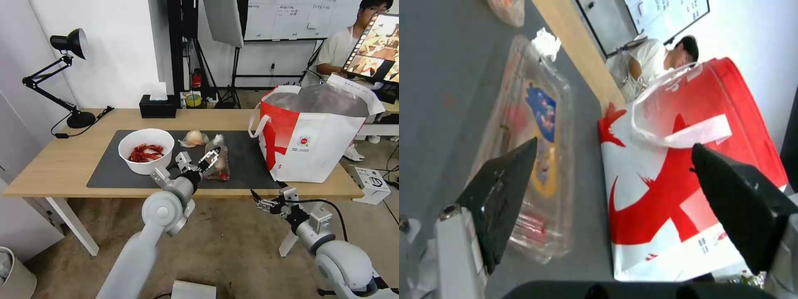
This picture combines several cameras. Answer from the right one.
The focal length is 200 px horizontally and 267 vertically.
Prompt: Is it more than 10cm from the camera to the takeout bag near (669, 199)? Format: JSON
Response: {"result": true}

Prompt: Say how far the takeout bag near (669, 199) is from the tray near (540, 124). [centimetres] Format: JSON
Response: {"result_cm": 21.7}

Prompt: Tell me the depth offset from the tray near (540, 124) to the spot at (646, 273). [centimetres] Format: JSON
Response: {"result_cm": 5.4}

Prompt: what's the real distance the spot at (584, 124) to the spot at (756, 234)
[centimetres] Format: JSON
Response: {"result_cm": 37.6}

